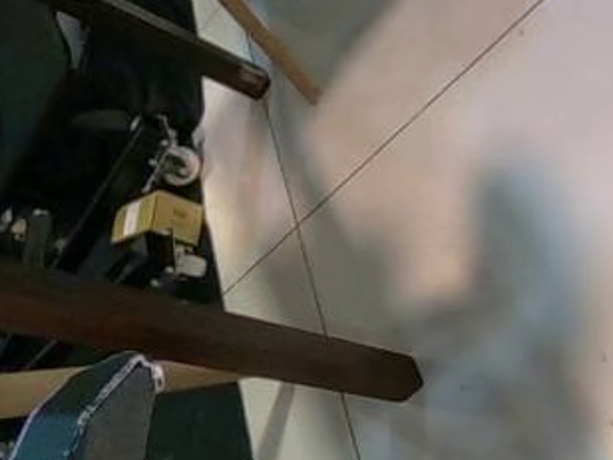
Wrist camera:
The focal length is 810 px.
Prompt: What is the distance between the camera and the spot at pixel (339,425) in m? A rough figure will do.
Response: Approximately 1.03 meters.

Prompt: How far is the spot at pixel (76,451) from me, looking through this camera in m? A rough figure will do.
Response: Approximately 0.08 meters.

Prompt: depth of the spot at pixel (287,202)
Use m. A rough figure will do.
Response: Approximately 1.26 meters.

